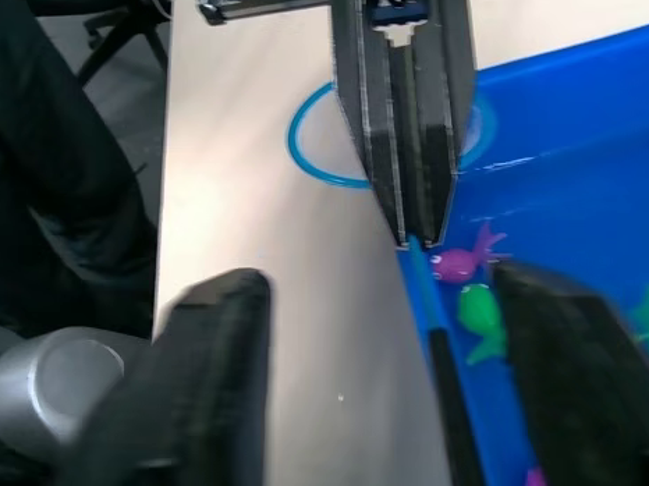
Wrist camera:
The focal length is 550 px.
Find the distance between the spot at pixel (564, 314) and the camera. Measure in inches.
Answer: about 2.8 inches
Report the depth value at the spot at pixel (478, 219). Measure in inches.
Answer: about 10.8 inches
What's the camera's distance to the spot at pixel (227, 220)? Measure in inches.
Answer: about 13.2 inches
For this image, determine the depth of the spot at pixel (184, 204). Measure in inches.
Answer: about 13.8 inches
Pick the nearer of the spot at pixel (290, 226) and the spot at pixel (609, 373).
Answer: the spot at pixel (609, 373)
How far is the spot at pixel (160, 339) from me, looking through this camera? Measure in inches.
Answer: about 2.8 inches
